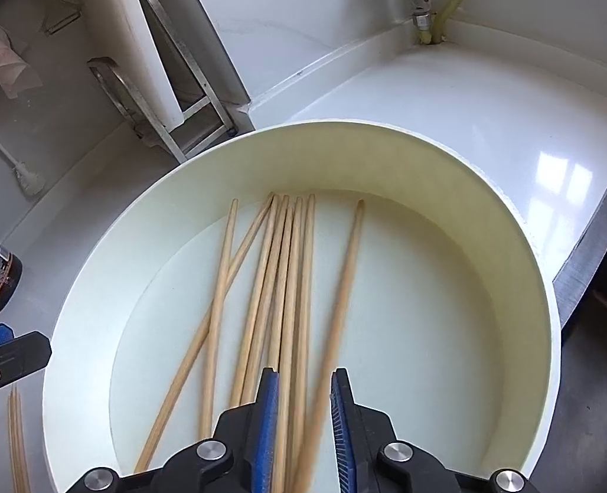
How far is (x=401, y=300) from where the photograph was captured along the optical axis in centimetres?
20.1

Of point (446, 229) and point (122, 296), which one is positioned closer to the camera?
point (446, 229)

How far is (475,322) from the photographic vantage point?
0.178 m

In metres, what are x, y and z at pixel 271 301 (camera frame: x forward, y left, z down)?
(0.226, 0.020, 0.034)

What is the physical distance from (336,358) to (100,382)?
17.3cm

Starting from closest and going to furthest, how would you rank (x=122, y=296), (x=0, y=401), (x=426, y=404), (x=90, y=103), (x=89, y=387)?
(x=426, y=404) < (x=89, y=387) < (x=122, y=296) < (x=0, y=401) < (x=90, y=103)

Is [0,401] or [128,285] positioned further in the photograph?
[0,401]

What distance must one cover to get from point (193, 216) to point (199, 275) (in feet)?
0.167

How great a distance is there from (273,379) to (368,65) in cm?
44.5

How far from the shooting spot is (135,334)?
0.250 m

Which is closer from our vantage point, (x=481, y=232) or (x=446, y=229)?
(x=481, y=232)

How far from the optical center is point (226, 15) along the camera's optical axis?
0.311 m

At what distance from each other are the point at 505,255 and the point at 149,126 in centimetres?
50.8

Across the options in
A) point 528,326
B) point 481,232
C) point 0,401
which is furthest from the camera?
point 0,401

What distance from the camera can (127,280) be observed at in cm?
26.1

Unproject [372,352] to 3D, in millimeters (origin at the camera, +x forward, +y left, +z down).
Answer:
(187, -37, 56)

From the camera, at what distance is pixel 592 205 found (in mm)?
223

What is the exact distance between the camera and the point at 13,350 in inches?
4.85

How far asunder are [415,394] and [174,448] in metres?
0.144

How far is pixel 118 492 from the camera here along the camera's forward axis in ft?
0.188

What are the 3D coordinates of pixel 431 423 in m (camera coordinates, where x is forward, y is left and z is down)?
(0.154, -0.063, 0.084)

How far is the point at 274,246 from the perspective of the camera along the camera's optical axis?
0.250 m

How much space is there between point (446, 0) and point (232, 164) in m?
0.372
